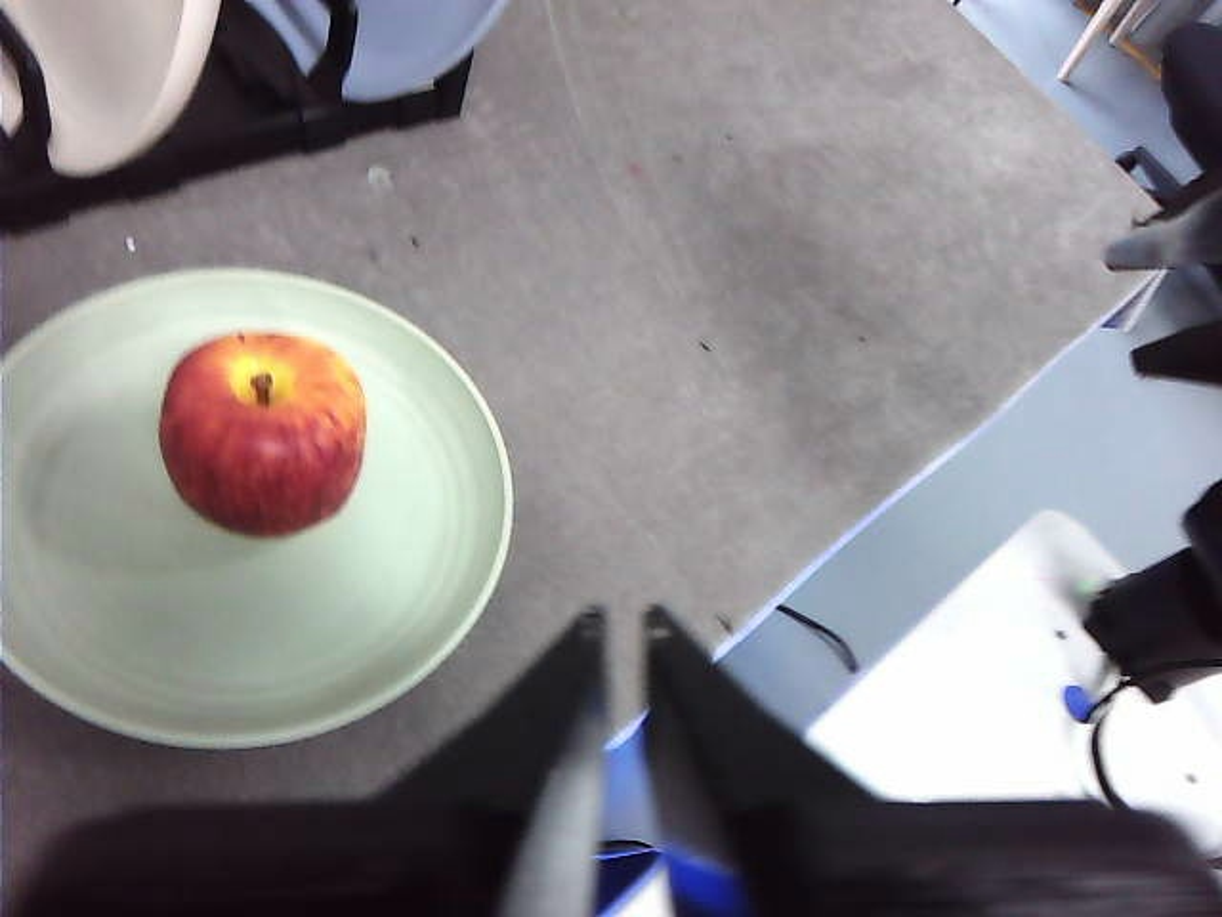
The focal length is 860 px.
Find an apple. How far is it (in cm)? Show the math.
Pixel: (260, 432)
Edges: (262, 333), (262, 535)
Size in pixels = 535 - 333 = 202 px
True size ~ 7.4 cm
Distance from the camera = focal length * true size / size in pixels = 860 * 7.4 / 202 = 31.5 cm
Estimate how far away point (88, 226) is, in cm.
38.7
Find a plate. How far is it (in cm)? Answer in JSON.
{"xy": [384, 612], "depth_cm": 34.3}
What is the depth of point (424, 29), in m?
0.438
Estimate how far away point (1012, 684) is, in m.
0.438
